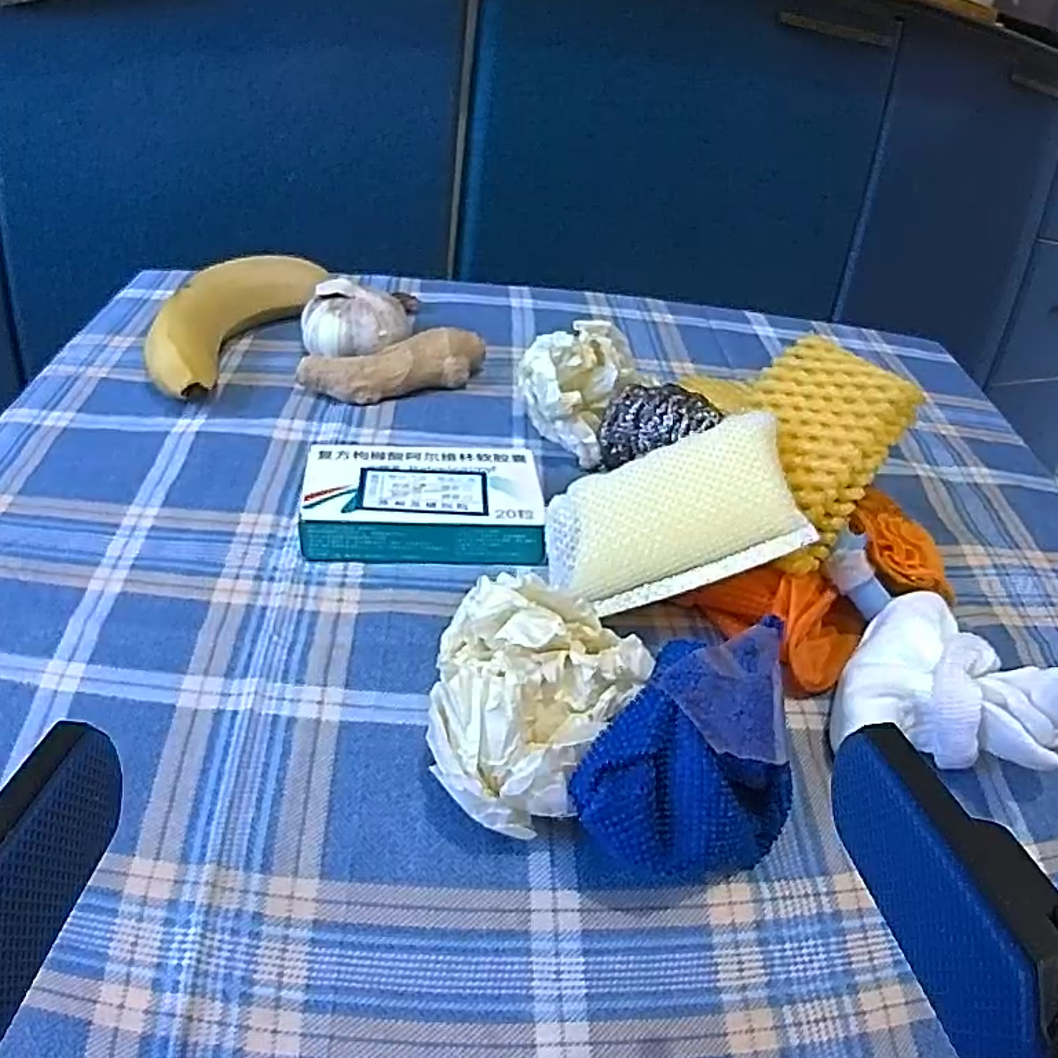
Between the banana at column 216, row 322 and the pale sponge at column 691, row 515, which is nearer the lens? The pale sponge
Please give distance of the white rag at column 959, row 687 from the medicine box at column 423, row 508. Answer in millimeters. 195 mm
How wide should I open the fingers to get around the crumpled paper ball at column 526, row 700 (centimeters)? 4.5 cm
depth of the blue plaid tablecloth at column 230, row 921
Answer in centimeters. 18.9 cm
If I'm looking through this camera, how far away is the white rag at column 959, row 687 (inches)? 9.0 in
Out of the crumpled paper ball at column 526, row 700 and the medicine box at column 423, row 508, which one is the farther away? The medicine box
